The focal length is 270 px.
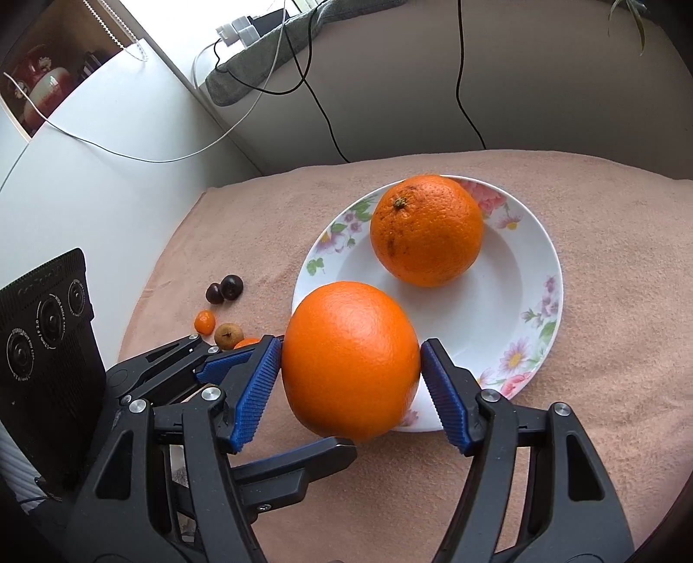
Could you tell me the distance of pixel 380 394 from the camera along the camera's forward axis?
91 mm

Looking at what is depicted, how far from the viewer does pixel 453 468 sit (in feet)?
0.377

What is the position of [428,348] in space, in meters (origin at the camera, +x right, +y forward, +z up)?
(0.033, 0.105, -0.031)

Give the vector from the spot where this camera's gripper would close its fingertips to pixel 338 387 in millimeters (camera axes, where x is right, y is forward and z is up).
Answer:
(-5, -39, -5)

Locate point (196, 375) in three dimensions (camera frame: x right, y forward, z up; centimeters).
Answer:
(-8.4, 12.3, -5.6)

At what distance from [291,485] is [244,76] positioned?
1.743 feet

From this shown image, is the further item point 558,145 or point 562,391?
point 558,145

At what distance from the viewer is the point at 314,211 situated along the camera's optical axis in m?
0.285

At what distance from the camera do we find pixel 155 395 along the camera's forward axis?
103mm

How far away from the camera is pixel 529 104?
245 millimetres

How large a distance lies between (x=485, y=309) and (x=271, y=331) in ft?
0.578

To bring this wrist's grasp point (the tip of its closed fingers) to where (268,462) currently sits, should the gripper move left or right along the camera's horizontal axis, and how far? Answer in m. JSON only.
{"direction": "left", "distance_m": 0.027}

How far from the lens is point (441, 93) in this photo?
0.961ft

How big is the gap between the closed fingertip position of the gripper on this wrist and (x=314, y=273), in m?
0.087

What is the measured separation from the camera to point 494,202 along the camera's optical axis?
16.2cm

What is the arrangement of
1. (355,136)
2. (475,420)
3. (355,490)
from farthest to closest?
(355,136), (355,490), (475,420)

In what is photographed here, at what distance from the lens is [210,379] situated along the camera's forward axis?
126 mm

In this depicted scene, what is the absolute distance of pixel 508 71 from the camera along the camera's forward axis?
0.220 m

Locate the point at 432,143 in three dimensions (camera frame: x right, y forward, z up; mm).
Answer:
(134, 375, 209)

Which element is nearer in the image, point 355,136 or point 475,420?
point 475,420

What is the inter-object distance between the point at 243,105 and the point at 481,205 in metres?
0.481

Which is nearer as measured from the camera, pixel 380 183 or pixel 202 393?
pixel 202 393

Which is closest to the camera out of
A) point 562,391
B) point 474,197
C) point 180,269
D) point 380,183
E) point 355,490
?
point 562,391

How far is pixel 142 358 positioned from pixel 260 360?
0.103 meters

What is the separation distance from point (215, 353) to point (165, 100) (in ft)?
1.781

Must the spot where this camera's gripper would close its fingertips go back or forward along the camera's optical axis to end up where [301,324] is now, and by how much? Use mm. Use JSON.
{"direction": "back", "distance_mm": 22}

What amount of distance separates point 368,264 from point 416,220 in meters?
0.074
